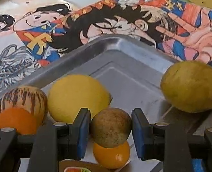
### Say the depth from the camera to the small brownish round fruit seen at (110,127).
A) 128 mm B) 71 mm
A

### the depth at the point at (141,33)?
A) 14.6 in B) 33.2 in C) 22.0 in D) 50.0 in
A

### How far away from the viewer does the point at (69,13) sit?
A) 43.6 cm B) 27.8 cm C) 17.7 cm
A

